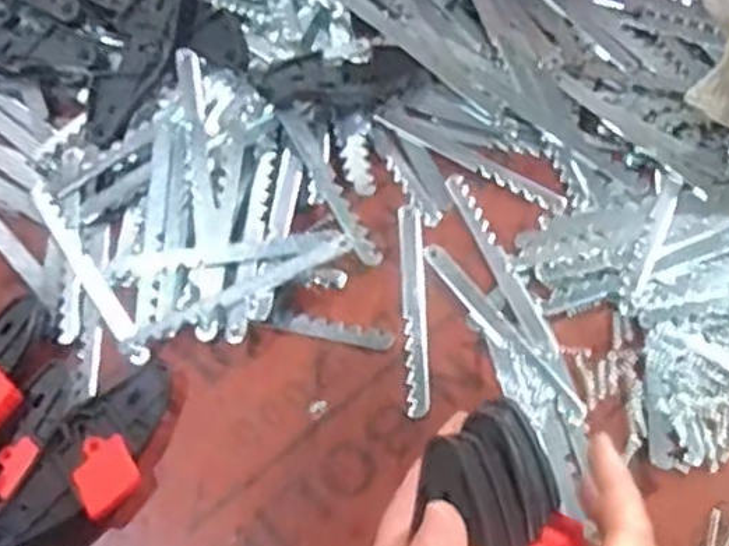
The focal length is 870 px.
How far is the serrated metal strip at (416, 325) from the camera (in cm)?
52.1
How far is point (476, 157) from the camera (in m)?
0.563
